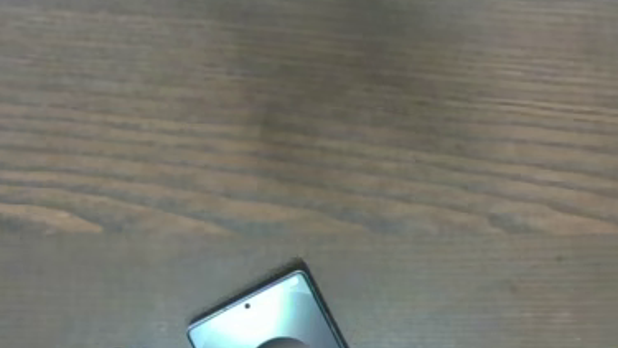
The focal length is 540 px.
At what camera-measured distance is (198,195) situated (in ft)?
1.108

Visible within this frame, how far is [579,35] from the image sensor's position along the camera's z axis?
372mm

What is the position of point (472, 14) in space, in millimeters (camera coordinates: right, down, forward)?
(116, -113, 372)

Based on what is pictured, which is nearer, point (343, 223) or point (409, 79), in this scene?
point (343, 223)

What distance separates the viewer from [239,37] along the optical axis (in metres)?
0.361

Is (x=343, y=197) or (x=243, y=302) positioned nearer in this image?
(x=243, y=302)

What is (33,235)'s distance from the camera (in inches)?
12.98

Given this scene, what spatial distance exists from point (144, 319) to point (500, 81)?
0.275 m

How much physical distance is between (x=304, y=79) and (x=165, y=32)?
94 millimetres

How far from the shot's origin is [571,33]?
372mm

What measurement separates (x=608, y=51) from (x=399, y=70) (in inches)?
6.20

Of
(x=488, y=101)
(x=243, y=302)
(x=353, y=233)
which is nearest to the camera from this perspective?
(x=243, y=302)

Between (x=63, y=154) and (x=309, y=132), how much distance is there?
0.149m

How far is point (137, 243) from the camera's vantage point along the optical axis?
1.084 ft

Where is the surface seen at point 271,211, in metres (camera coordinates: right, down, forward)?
(-0.023, 0.024, 0.337)

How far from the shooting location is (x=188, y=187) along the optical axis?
1.111ft

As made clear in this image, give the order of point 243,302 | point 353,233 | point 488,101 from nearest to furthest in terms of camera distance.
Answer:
point 243,302 < point 353,233 < point 488,101

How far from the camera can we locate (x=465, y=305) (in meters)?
0.328

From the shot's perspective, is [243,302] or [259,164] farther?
[259,164]

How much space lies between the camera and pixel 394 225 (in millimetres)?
338

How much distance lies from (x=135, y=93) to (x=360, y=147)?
0.475ft

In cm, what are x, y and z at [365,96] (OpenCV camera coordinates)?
(3.8, -5.1, 35.6)

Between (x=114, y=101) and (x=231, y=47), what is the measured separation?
3.17 inches
